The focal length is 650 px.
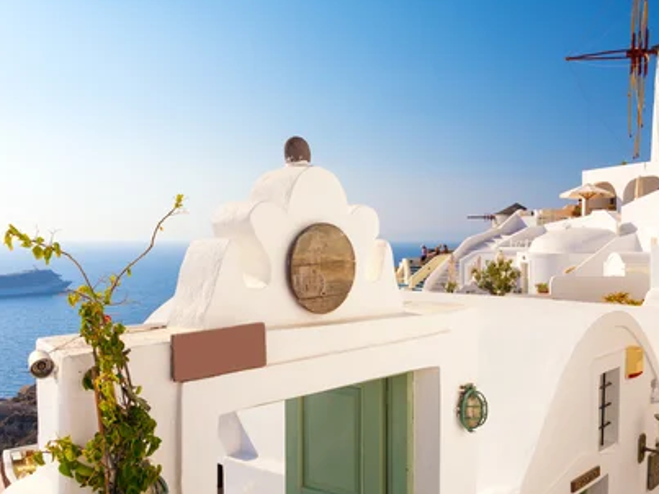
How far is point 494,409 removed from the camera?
6319mm

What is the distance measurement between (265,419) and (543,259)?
17.5 metres

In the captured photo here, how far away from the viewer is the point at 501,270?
72.0ft

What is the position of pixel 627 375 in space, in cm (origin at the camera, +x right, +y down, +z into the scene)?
(321, 139, 719)

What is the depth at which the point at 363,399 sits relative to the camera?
4.49m

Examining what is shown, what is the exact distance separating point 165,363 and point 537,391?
4.37 m

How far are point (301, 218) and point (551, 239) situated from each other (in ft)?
83.3

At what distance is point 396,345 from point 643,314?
6532 mm

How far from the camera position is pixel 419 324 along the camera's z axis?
4.14 metres

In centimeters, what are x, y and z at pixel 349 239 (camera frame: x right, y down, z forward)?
(11, -4, 374)

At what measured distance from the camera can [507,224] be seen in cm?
3802

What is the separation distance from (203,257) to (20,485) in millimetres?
1266

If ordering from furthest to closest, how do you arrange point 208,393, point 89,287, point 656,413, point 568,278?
point 568,278
point 656,413
point 208,393
point 89,287

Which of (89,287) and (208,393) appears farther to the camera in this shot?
(208,393)

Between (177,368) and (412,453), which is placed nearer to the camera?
(177,368)

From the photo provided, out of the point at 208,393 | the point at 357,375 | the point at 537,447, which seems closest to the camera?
the point at 208,393

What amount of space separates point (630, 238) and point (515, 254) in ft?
17.0

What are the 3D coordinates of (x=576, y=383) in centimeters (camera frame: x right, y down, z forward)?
(233, 129, 627)

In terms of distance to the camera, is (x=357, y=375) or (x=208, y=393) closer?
(x=208, y=393)

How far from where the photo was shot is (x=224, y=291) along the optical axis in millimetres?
3056

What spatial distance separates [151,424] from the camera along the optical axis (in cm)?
253

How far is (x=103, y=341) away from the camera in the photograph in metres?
2.45

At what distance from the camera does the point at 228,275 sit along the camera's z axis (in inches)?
121
